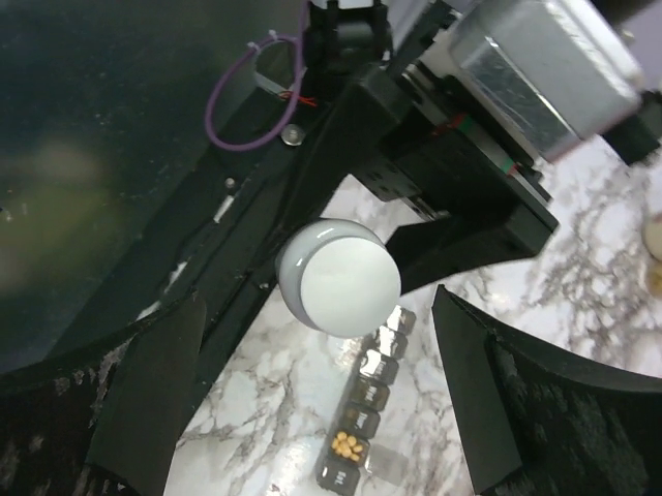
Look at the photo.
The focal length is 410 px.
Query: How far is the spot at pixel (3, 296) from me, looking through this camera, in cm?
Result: approximately 41.4 centimetres
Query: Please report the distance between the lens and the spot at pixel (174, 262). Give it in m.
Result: approximately 0.450 metres
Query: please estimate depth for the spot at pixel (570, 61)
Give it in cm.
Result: approximately 9.0 centimetres
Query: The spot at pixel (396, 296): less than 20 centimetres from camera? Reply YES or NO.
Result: YES
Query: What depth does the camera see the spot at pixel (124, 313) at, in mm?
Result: approximately 427 millimetres
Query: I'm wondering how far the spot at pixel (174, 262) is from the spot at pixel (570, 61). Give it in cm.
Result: approximately 43.1 centimetres
